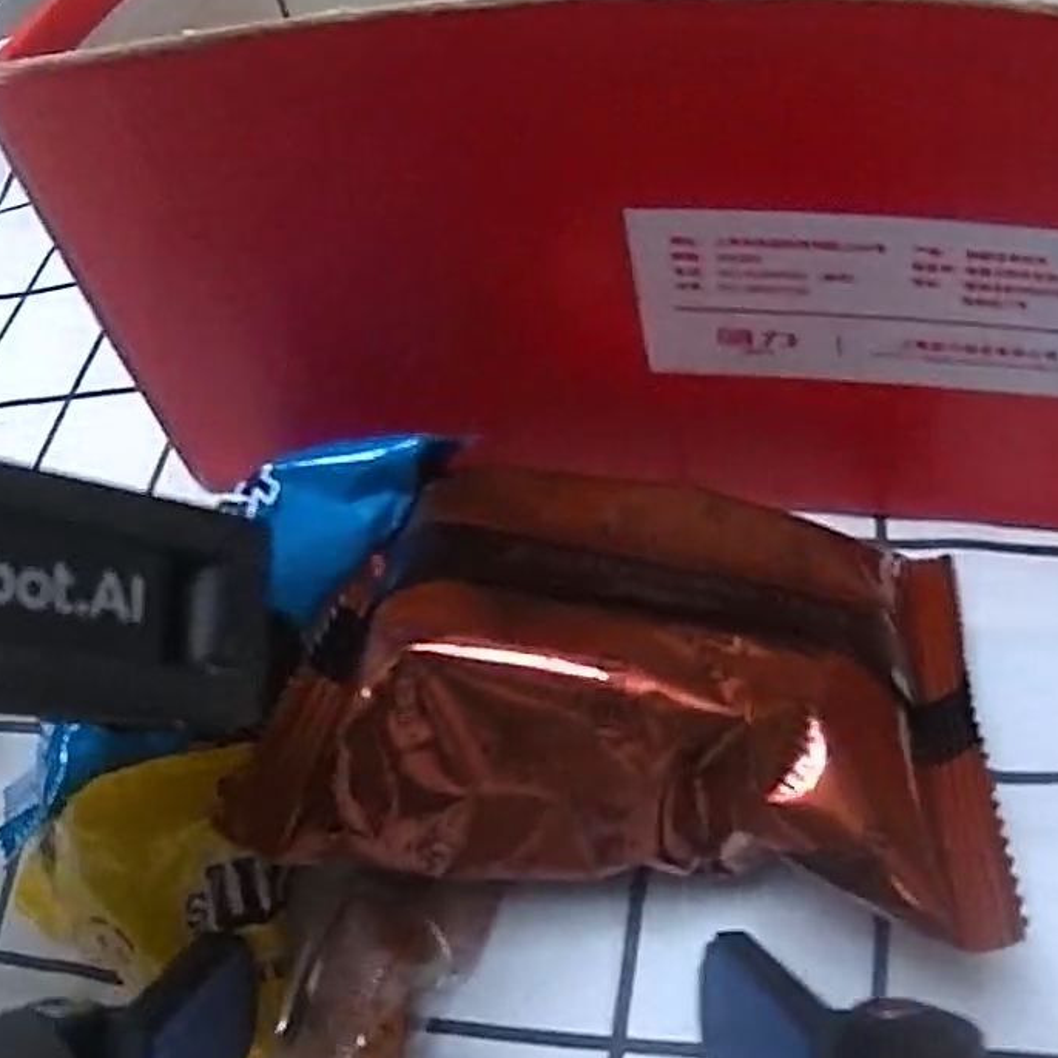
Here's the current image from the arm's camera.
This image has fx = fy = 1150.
<question>If the robot visits the yellow packet near (127, 875) first and then the copper foil packet near (572, 673), which way does it travel between them, right or left?
A: left B: right</question>
<answer>B: right</answer>
<question>To bring the yellow packet near (127, 875) toward the copper foil packet near (572, 673), should the gripper drag it rightward in the image?
A: yes B: no</question>
<answer>A: yes</answer>
